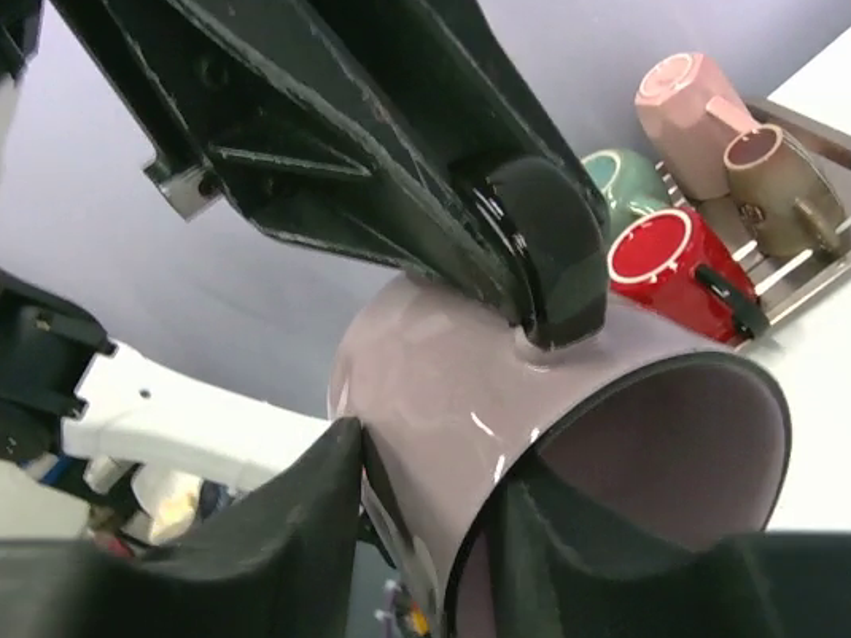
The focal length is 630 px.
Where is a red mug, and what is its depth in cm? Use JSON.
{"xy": [670, 264], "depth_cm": 43.8}
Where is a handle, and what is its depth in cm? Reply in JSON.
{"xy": [751, 320], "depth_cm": 43.2}
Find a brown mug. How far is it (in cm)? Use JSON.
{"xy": [786, 201], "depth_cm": 44.3}
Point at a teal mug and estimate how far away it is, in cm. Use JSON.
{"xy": [635, 191], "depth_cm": 53.5}
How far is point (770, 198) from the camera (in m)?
0.445
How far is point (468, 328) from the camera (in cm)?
12.8
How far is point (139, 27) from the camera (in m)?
0.117
